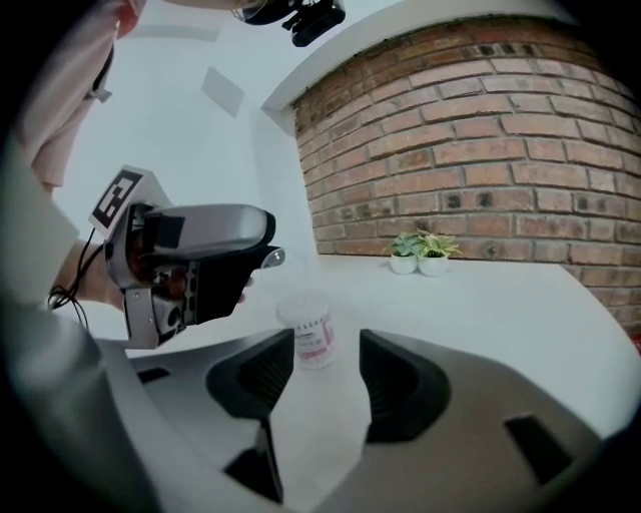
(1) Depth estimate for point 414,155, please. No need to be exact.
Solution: I'd say 33 cm.
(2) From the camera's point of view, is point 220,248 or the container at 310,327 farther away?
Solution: The container at 310,327, it's more distant.
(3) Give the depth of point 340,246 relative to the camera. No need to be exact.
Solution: About 57 cm from the camera.
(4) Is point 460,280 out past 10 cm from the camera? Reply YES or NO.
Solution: YES.
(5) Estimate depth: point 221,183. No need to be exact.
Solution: Approximately 44 cm.
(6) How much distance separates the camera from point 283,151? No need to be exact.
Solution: Roughly 54 cm from the viewpoint.
